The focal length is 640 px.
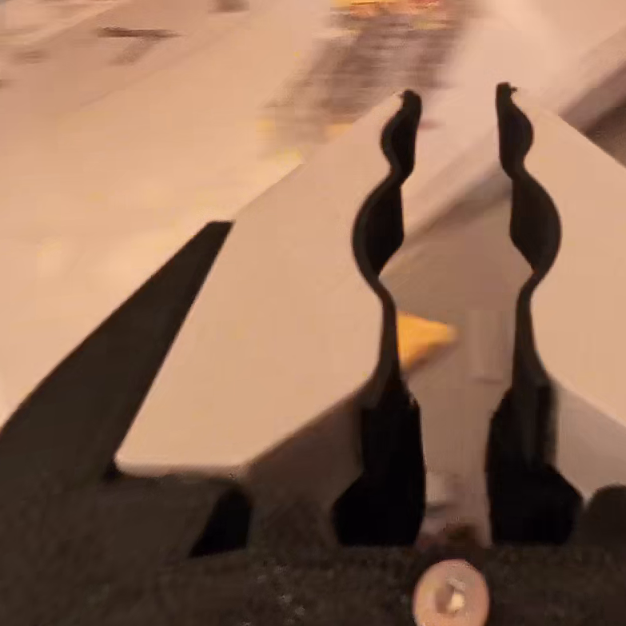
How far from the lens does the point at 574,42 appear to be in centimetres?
20.2

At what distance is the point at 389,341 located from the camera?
0.08 m

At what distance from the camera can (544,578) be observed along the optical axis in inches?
2.16

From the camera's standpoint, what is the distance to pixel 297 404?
75mm

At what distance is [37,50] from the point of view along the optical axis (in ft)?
0.92

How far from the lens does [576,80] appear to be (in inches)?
7.92

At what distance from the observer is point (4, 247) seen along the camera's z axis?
0.846 ft
